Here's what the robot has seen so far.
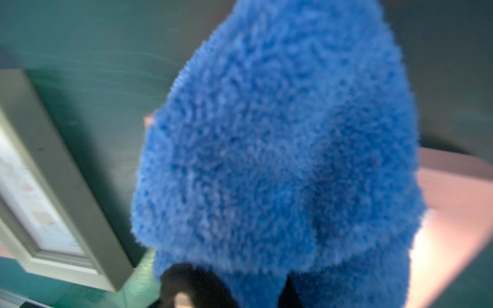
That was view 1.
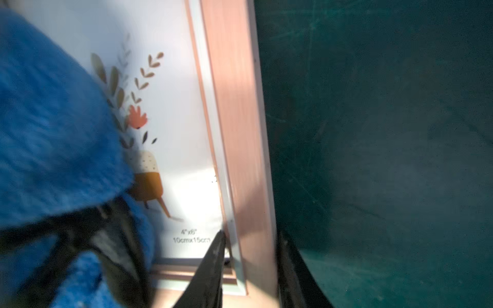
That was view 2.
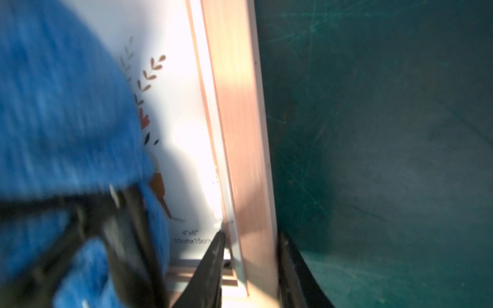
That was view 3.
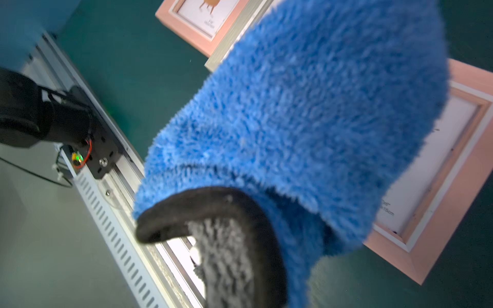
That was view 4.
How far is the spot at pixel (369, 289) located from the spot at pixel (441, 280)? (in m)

0.065

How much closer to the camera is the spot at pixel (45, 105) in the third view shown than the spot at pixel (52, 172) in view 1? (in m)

0.076

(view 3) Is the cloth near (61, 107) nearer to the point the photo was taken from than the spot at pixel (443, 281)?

yes

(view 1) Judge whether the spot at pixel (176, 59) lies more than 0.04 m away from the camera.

yes

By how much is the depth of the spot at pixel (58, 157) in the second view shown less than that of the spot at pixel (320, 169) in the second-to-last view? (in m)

0.025

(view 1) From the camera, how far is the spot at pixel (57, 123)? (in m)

0.124

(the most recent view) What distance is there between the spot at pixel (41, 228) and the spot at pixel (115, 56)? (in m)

0.356

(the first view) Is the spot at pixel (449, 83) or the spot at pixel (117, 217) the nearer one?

spot at pixel (449, 83)

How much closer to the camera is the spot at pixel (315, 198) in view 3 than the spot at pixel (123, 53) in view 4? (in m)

0.251

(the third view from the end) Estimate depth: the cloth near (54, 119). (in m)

0.058

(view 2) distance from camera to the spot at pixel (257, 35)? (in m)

0.076

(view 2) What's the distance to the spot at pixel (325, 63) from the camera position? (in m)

0.075

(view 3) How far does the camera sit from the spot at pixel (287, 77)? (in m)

0.080

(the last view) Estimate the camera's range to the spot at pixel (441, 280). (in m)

0.171

